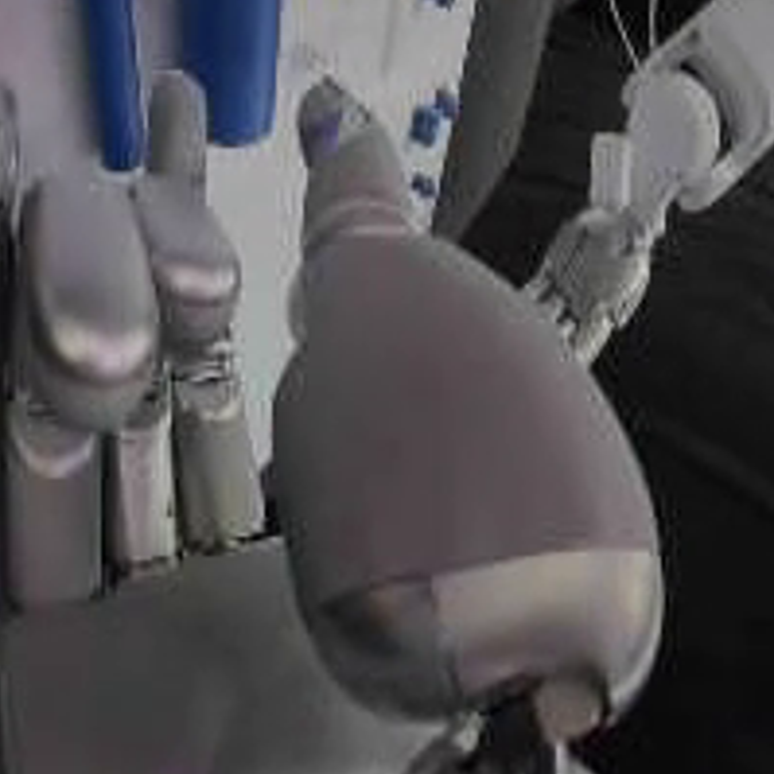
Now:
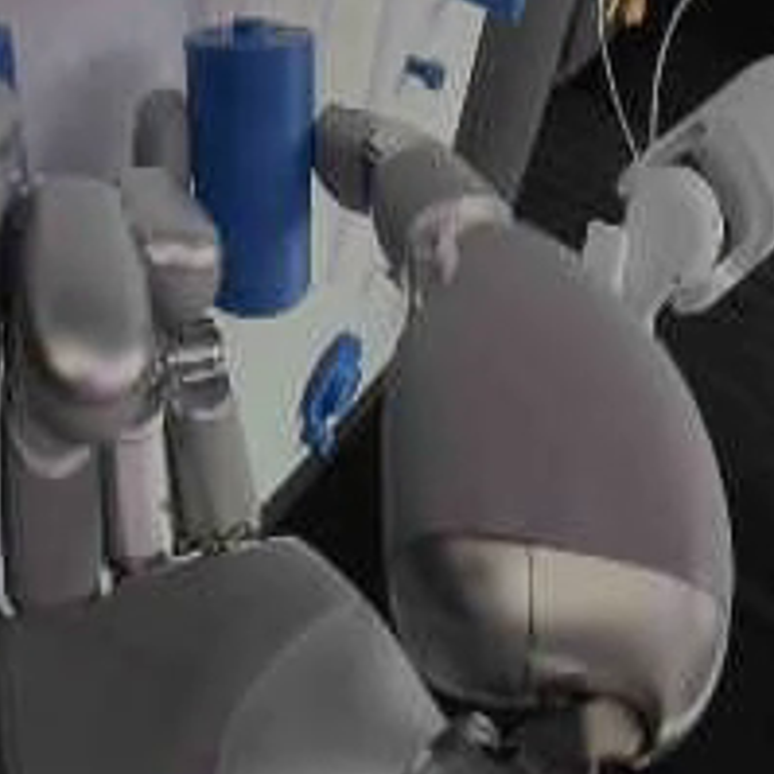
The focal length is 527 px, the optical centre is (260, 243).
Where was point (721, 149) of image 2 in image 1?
[716, 54]
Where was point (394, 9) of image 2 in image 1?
out of view
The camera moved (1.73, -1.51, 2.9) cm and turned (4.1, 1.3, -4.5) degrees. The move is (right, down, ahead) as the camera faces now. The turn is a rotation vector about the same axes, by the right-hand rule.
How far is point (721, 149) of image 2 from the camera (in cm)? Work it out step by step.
In image 1: (716, 54)
Lens distortion: too large to triangulate
Depth ≈ 31.7 cm
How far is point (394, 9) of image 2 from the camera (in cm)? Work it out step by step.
In image 1: out of view, so can't triangulate
Depth ≈ 23.4 cm
